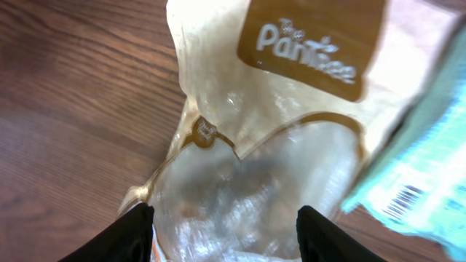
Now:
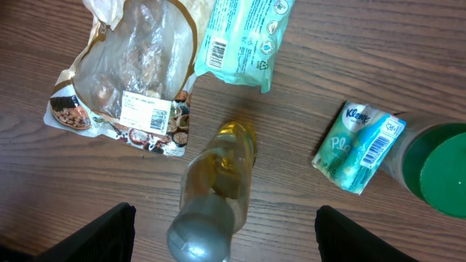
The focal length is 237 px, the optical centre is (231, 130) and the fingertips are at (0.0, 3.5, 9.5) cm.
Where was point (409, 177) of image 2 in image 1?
out of view
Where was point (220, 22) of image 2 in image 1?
[428, 161]
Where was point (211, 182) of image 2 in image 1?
out of view
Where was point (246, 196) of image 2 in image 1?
out of view
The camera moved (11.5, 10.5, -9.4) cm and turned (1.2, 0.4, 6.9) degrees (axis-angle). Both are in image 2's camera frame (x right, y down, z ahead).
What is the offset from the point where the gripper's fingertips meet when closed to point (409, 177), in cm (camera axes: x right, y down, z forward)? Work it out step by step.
In image 1: out of view, so can't triangulate
Depth by eye ~ 17.8 cm
Right of the camera ~ 13.6 cm
Down from the camera ~ 3.6 cm
From the fingertips = (right, down, depth) - fingertips = (13.6, 3.6, 17.8) - (0.0, 3.5, 9.5) = (13.6, 0.1, 8.3) cm
Between the fingers? no
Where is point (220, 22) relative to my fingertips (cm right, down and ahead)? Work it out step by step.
In image 1: (428, 161)
Lens distortion: small
Corrected for the turn = (428, 161) rotated by (-1.2, -0.4, -6.9) degrees = (428, 142)
Shift in x = 428 - 220 = 208 px
Pixels from centre = 428 - 231 = 197 px
Depth = (focal length * move right - pixels from centre * move ahead) / shift = (237 * 11.5 - 197 * (-9.4)) / 208 = (2725.5 - (-1851.8)) / 208 = 4577.3 / 208 = 22.0 cm
Right of the camera = (x - centre x) * depth / focal length = (220 - 231) * 22.0 / 237 = -1.0 cm
Down from the camera = (y - centre y) * depth / focal length = (22 - 130) * 22.0 / 237 = -10.0 cm
From the fingertips = (right, down, depth) - fingertips = (-1.0, -10.0, 22.0) - (0.0, 3.5, 9.5) = (-1.0, -13.5, 12.5) cm
Between the fingers? no
